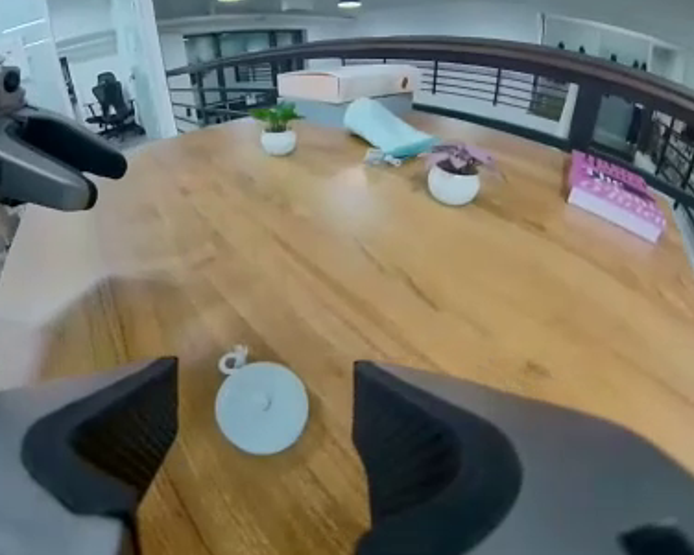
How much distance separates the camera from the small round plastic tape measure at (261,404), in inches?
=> 5.7 in, roughly.
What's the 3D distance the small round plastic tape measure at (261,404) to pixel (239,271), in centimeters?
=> About 12.4 cm.
